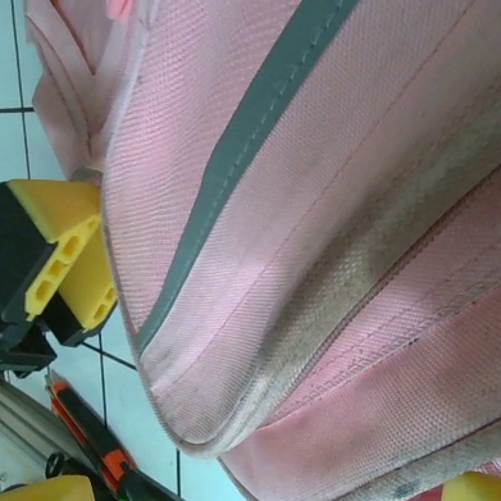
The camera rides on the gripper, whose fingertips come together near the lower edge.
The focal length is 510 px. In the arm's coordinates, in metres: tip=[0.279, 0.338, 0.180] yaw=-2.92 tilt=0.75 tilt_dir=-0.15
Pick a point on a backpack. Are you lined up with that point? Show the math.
Backpack: pixel (483, 176)
Where the gripper would land if lowered straight down: (368, 430)
Error right in the image ≈ 0.022 m
Error up in the image ≈ 0.058 m
Image right, in the arm's axes = (cos(yaw), sin(yaw)) = (cos(-2.92), sin(-2.92)) = (-0.976, -0.220)
Image up, in the arm's axes = (-sin(yaw), cos(yaw)) = (0.220, -0.976)
Move = error right × image right + error up × image up = 0.022 × (-0.976, -0.220) + 0.058 × (0.220, -0.976) = (-0.009, -0.061) m
Target = tip + move = (0.279, 0.338) + (-0.009, -0.061) = (0.270, 0.277) m
Length of the move = √((-0.009)² + (-0.061)²) = 0.062 m
Lined up (within 0.02 m)? 0.062 ≥ 0.02, so no
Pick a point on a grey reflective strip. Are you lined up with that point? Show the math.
Grey reflective strip: pixel (315, 22)
Where the gripper would land if lowered straight down: (368, 430)
Error right in the image ≈ -0.015 m
Error up in the image ≈ 0.093 m
Image right, in the arm's axes = (cos(yaw), sin(yaw)) = (cos(-2.92), sin(-2.92)) = (-0.976, -0.220)
Image up, in the arm's axes = (-sin(yaw), cos(yaw)) = (0.220, -0.976)
Move = error right × image right + error up × image up = -0.015 × (-0.976, -0.220) + 0.093 × (0.220, -0.976) = (0.035, -0.087) m
Target = tip + move = (0.279, 0.338) + (0.035, -0.087) = (0.314, 0.251) m
Length of the move = √(0.035² + (-0.087)²) = 0.094 m
Lined up (within 0.02 m)? 0.094 ≥ 0.02, so no
